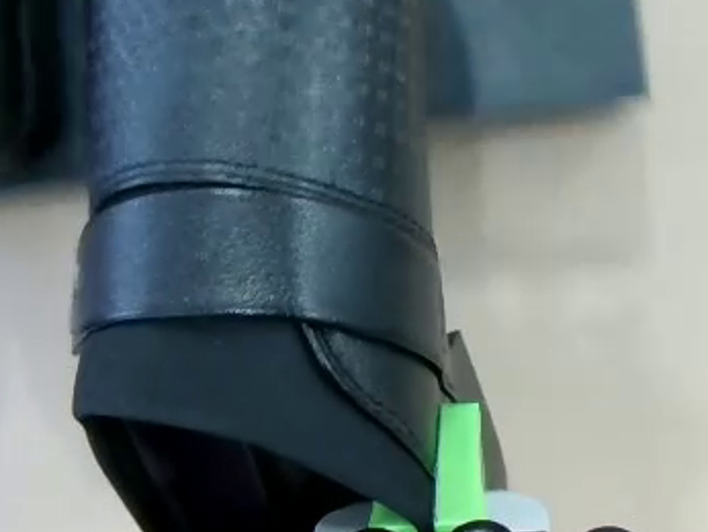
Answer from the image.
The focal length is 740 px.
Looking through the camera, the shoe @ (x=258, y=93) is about 11.4 cm away.
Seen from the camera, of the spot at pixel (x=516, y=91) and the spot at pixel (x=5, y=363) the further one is the spot at pixel (x=5, y=363).
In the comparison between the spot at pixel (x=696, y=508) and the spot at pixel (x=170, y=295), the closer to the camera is the spot at pixel (x=170, y=295).
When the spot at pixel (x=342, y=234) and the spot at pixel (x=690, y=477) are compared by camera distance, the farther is the spot at pixel (x=690, y=477).
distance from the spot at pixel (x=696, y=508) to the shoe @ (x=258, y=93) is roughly 32.0 cm
